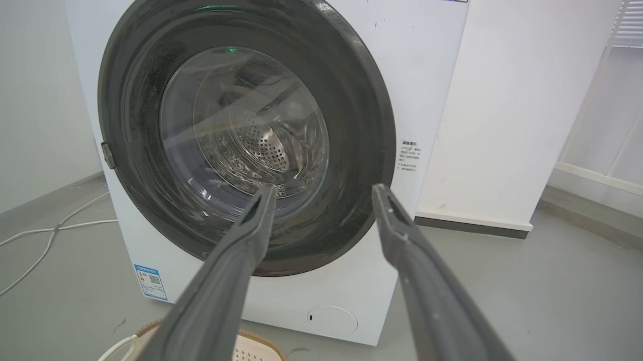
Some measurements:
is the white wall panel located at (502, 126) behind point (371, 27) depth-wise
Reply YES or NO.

YES

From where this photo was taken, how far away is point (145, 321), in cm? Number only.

62.3

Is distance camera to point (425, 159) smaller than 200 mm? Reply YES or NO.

NO

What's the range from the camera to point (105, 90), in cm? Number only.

39.6

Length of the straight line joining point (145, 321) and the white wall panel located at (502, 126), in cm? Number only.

125.8

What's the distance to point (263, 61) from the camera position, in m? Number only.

0.369

